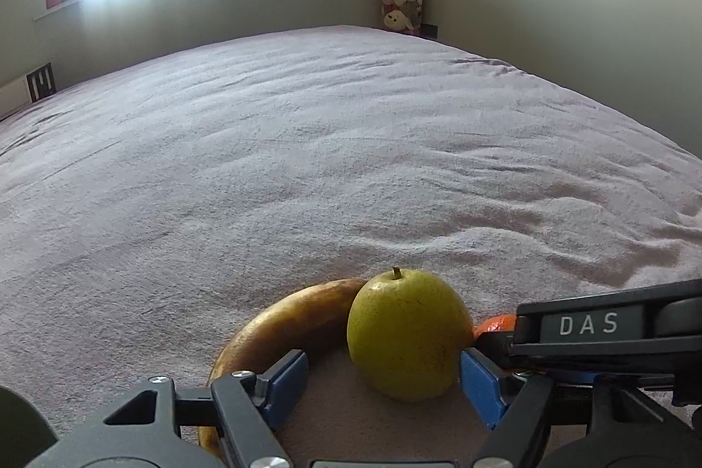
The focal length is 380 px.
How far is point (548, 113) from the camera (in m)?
0.559
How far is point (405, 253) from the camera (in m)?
0.275
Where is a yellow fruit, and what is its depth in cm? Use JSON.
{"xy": [410, 325], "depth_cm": 16.1}
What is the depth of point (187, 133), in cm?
46.2
